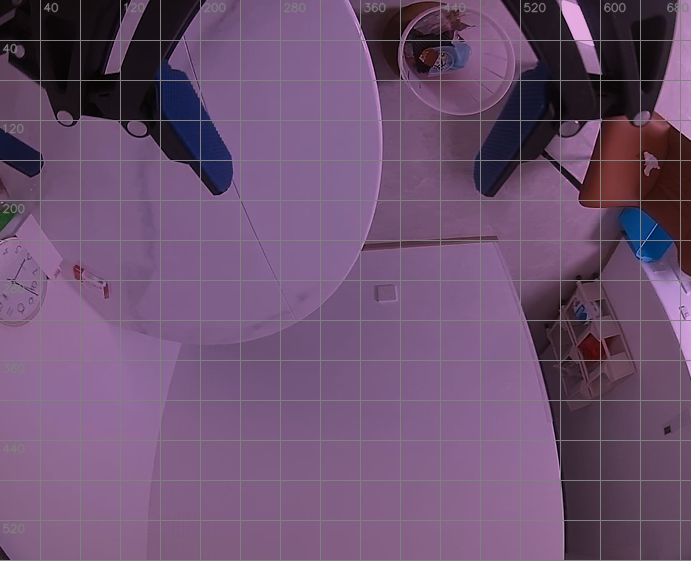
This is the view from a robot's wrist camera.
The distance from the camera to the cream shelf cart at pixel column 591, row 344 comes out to one thousand five hundred fifty-five millimetres.
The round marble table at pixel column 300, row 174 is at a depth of four hundred fifty-two millimetres.
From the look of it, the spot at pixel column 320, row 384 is one thousand one hundred sixty-two millimetres from the camera.
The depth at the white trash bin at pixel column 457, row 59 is five hundred forty-seven millimetres.
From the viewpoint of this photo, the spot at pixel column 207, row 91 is three hundred thirty-four millimetres away.
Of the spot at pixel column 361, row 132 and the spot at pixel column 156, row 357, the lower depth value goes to the spot at pixel column 361, row 132.
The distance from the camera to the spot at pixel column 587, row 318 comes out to one thousand six hundred fifty-two millimetres.
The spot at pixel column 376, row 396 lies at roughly one thousand ninety-six millimetres from the camera.
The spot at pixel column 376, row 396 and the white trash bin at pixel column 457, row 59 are one thousand one hundred forty millimetres apart.
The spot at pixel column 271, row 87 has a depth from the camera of three hundred thirty-eight millimetres.
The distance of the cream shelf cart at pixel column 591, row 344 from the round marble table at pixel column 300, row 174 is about two thousand two hundred seven millimetres.
